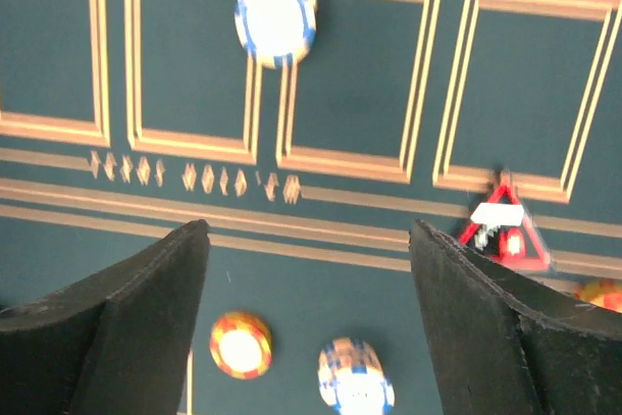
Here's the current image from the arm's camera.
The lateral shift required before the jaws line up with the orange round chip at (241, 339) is 44 millimeters to the left.
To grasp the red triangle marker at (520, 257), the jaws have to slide right.
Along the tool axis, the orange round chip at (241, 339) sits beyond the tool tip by 38 millimeters.
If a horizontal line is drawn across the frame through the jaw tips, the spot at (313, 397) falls below it.
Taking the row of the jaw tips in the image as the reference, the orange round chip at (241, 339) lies below it.
